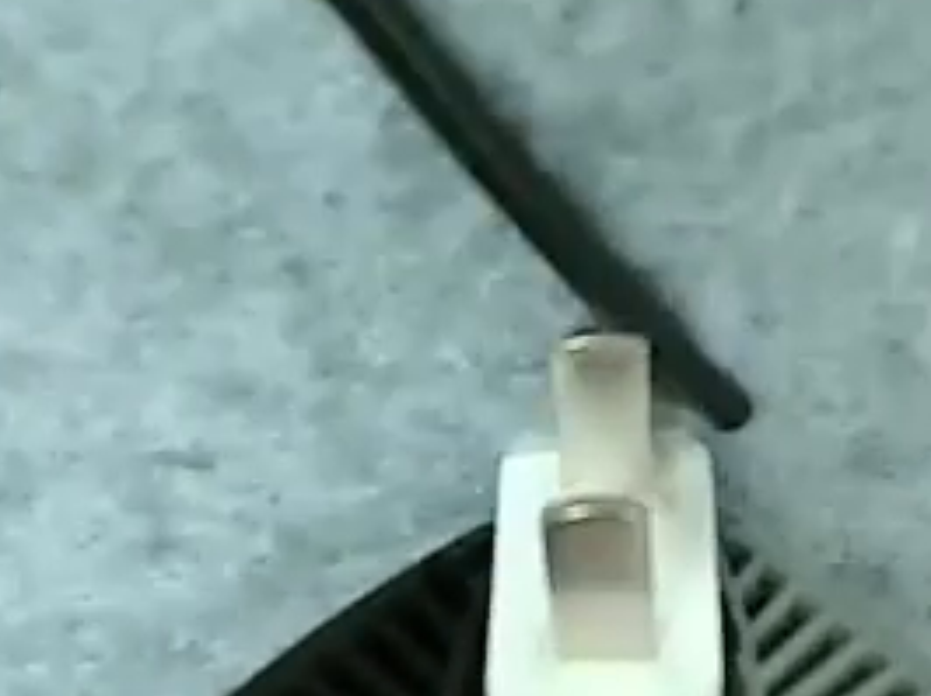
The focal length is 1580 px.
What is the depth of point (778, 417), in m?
0.11
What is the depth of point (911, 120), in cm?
9.0
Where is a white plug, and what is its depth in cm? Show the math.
Location: (610, 557)
Edges: (491, 605), (719, 605)
Size in pixels = 719 - 491 = 228 px
Physical size: about 1.5 cm
Depth = focal length * physical size / size in pixels = 1580 * 1.5 / 228 = 10.4 cm
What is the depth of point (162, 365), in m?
0.10
